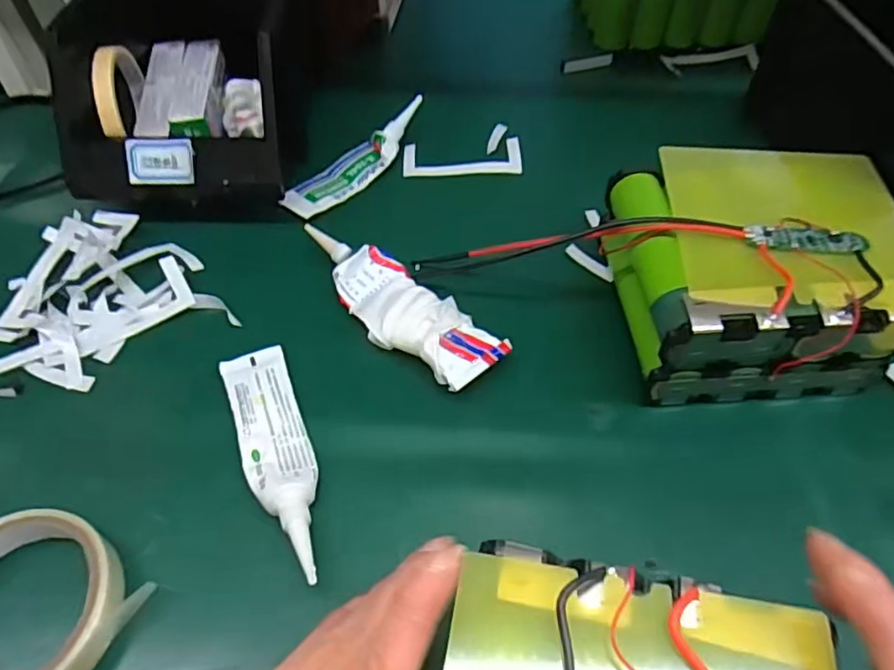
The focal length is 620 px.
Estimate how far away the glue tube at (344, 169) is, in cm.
50.2
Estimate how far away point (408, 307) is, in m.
0.395
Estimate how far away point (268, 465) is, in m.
0.335
